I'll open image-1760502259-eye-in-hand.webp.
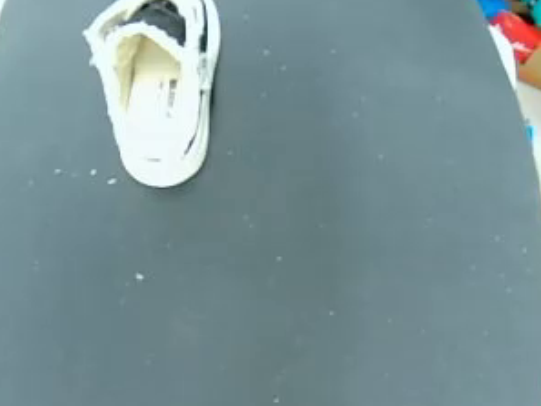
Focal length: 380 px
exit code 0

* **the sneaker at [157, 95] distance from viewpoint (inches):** 13.7
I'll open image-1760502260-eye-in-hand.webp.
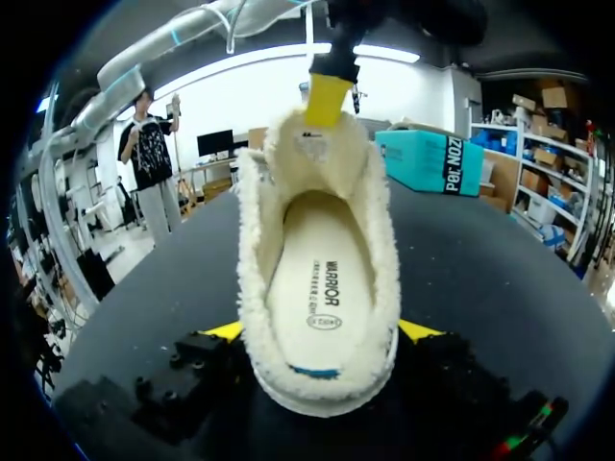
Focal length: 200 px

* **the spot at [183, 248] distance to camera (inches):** 8.9
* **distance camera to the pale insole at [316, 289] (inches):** 3.8
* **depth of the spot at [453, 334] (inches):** 2.6
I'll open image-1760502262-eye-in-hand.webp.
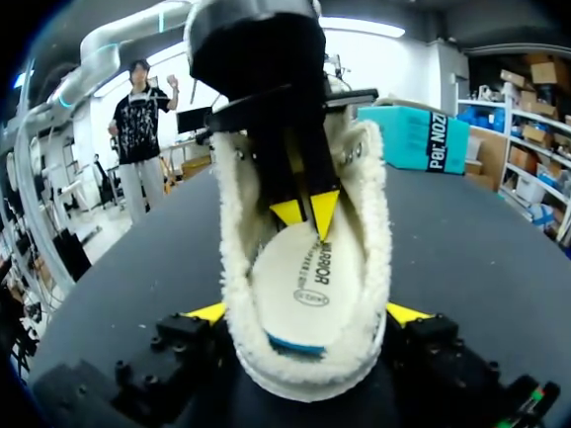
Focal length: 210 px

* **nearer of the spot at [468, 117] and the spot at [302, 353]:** spot at [302, 353]
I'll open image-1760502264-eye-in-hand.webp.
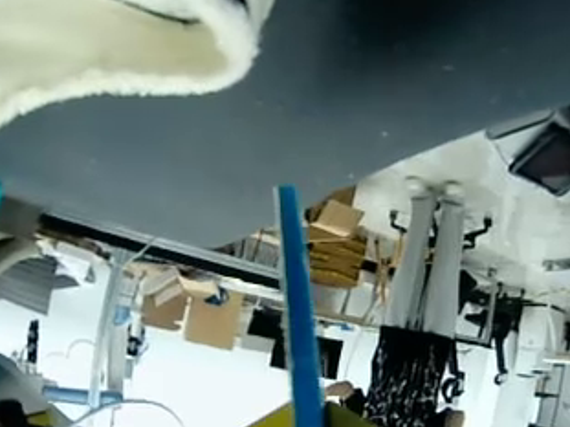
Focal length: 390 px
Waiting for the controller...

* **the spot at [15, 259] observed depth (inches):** 74.7
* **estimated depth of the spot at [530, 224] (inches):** 81.7
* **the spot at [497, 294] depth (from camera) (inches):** 131.1
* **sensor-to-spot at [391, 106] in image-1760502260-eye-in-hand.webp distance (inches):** 114.2
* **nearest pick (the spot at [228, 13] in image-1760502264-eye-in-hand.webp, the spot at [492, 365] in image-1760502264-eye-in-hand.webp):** spot at [228, 13] in image-1760502264-eye-in-hand.webp
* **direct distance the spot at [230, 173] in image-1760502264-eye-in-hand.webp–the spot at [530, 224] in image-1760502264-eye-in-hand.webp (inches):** 92.8
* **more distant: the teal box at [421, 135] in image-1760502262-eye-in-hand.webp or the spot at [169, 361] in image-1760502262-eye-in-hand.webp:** teal box at [421, 135] in image-1760502262-eye-in-hand.webp
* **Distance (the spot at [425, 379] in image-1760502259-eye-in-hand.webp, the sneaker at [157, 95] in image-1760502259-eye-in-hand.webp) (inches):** 14.5
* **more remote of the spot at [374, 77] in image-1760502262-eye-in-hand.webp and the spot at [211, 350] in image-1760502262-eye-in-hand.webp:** spot at [374, 77] in image-1760502262-eye-in-hand.webp
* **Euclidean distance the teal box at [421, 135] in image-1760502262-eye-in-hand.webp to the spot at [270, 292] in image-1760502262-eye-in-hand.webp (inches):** 18.2
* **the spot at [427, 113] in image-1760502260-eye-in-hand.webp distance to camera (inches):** 117.1
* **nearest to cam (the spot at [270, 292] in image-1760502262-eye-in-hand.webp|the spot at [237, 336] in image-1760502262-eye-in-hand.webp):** spot at [237, 336] in image-1760502262-eye-in-hand.webp
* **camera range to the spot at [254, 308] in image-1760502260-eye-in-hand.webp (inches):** 3.0
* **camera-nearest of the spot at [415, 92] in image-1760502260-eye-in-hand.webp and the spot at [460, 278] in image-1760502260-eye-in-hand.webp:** spot at [460, 278] in image-1760502260-eye-in-hand.webp
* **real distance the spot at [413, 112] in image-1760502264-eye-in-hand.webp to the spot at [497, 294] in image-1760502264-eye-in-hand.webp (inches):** 150.7
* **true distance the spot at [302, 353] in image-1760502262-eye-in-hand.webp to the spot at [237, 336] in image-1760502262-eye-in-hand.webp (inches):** 1.0
